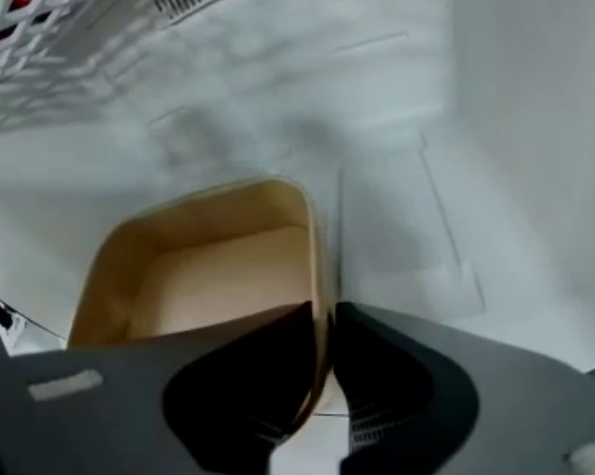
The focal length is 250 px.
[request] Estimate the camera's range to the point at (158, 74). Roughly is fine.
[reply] The camera is 19 centimetres from the point at (158, 74).
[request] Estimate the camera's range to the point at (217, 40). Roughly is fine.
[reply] The camera is 16 centimetres from the point at (217, 40).
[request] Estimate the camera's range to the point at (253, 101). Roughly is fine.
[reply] The camera is 21 centimetres from the point at (253, 101).
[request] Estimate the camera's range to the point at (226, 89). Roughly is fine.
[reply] The camera is 20 centimetres from the point at (226, 89).
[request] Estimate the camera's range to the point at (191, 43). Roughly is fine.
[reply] The camera is 17 centimetres from the point at (191, 43).
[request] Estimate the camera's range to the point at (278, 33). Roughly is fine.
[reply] The camera is 15 centimetres from the point at (278, 33).
